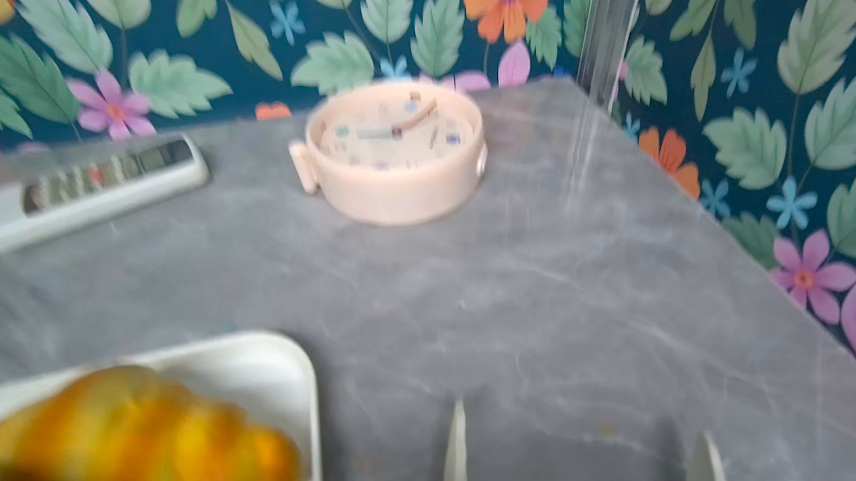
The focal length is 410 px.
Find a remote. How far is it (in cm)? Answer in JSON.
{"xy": [30, 211], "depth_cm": 26.3}
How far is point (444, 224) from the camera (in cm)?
27.8
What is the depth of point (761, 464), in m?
0.178
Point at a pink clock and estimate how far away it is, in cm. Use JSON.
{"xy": [391, 153], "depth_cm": 27.5}
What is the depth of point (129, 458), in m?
0.135
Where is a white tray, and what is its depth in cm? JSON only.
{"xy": [252, 368], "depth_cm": 20.7}
